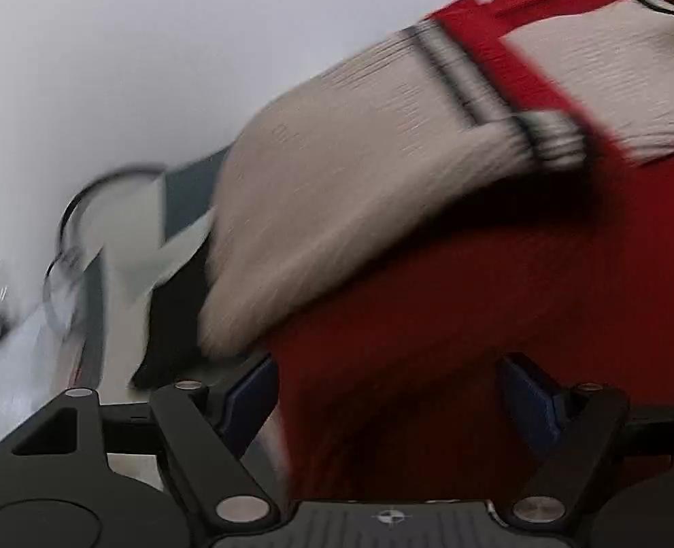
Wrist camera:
Identify whichever of point (594, 29) and point (655, 79) lies farther from the camera.

point (594, 29)

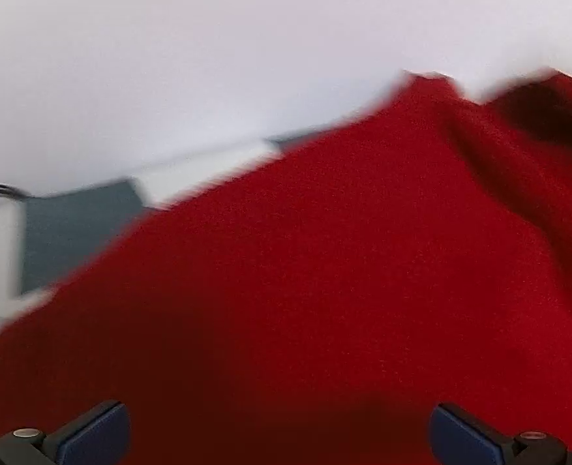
Identify whichever of point (360, 145) and point (14, 218) lies farther from the camera.

point (14, 218)

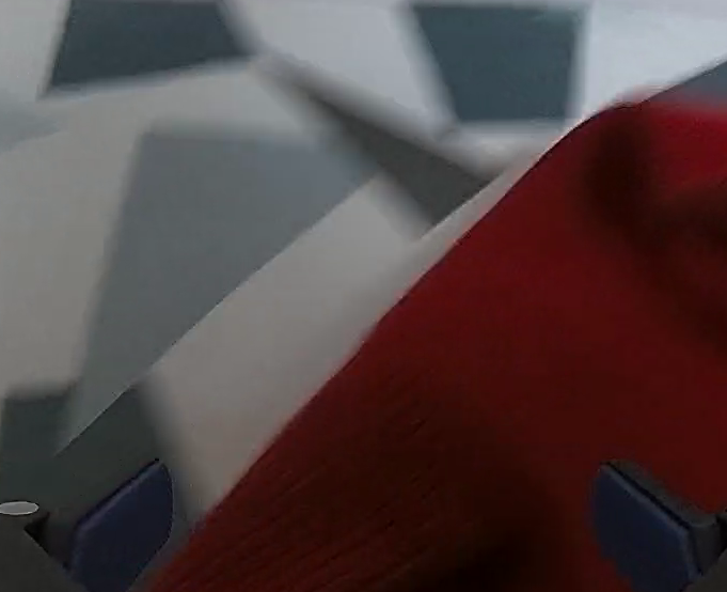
Identify whichever of point (660, 534) and point (314, 39) lies farther from the camera.

point (314, 39)

